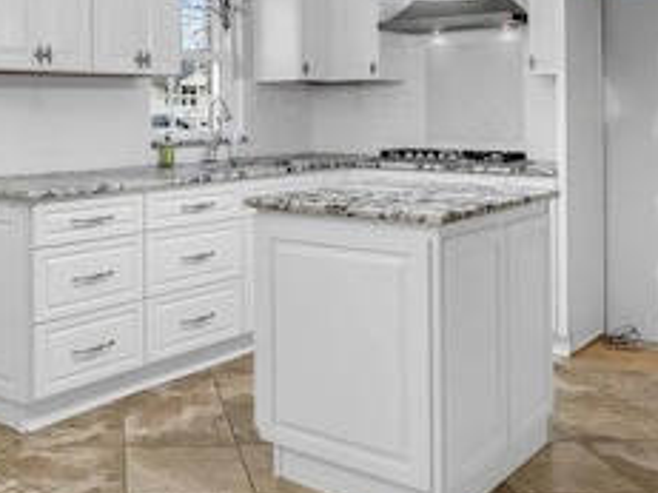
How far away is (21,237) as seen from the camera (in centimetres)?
317

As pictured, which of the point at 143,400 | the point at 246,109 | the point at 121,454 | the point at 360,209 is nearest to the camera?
the point at 360,209

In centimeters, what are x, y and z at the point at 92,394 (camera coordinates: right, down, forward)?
(-96, 60, 356)

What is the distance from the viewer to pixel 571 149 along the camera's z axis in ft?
15.2

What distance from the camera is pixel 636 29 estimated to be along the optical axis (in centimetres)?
496

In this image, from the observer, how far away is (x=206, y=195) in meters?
3.97

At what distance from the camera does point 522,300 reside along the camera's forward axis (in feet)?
10.3

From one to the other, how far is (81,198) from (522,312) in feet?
5.27

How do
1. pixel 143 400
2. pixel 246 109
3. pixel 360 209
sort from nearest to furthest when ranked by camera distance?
pixel 360 209 → pixel 143 400 → pixel 246 109

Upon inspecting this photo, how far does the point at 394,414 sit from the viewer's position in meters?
2.70

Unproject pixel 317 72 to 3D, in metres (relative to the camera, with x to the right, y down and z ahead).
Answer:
(-0.08, -1.02, 5.21)

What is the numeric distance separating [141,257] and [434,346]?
152cm

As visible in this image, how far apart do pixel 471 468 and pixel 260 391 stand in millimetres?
655

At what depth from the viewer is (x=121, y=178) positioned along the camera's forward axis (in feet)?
12.8

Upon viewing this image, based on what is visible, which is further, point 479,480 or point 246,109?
point 246,109

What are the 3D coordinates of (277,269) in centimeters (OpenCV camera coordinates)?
(-17, 7, 283)

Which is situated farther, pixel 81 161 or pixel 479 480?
pixel 81 161

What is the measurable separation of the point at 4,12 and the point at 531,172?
267 cm

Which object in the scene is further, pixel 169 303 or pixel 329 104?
pixel 329 104

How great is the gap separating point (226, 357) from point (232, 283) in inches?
14.7

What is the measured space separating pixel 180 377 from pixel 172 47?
1577 millimetres

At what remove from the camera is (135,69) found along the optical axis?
13.1 ft

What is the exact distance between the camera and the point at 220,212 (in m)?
4.07
